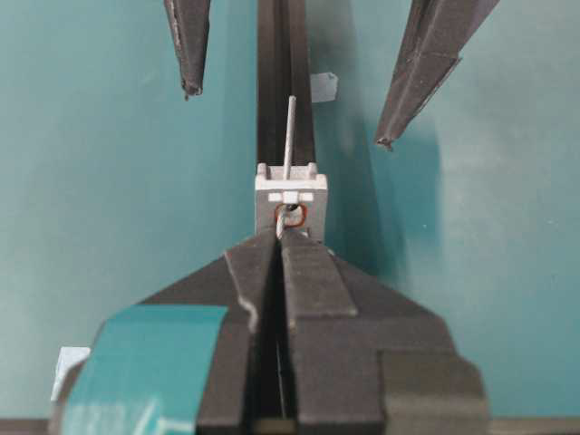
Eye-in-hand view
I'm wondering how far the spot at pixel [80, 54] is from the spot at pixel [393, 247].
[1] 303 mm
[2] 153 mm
[2]

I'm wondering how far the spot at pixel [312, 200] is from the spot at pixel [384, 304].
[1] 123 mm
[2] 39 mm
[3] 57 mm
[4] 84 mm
[4]

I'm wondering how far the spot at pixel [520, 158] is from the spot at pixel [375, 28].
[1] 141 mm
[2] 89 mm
[2]

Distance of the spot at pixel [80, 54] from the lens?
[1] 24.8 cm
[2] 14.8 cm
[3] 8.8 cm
[1]

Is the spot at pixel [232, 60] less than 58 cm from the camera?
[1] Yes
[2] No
[1]

